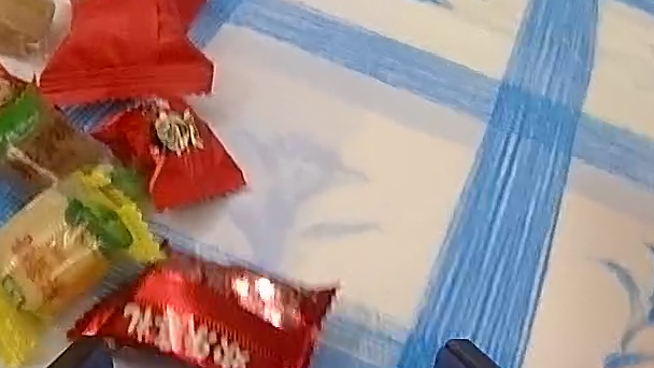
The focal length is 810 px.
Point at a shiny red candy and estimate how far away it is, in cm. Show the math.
Position in the image: (212, 317)
Opposite edges: (106, 297), (312, 358)
Span in pixels = √((312 − 106)² + (358 − 297)²) = 215 px
True span ≈ 4.5 cm
Depth = focal length × true span / span in pixels = 810 × 4.5 / 215 = 17.0 cm
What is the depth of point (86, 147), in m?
0.194
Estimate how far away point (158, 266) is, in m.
0.169
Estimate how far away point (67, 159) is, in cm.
18.9
